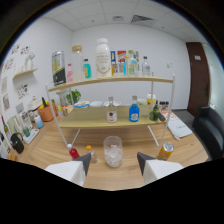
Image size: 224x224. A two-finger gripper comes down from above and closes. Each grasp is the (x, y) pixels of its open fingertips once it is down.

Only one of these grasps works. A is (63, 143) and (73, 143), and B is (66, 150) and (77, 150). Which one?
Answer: B

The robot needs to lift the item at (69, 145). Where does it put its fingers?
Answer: [[68, 149], [75, 150]]

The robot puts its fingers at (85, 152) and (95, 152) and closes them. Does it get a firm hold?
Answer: Yes

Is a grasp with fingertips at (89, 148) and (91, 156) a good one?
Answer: No

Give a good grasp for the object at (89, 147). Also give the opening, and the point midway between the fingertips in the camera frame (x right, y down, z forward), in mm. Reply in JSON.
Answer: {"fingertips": [[86, 151], [94, 152]], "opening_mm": 37, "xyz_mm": [-86, 159, 318]}

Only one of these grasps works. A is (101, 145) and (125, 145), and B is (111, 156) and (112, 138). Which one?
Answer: A

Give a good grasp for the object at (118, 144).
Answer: [[101, 148], [125, 146]]

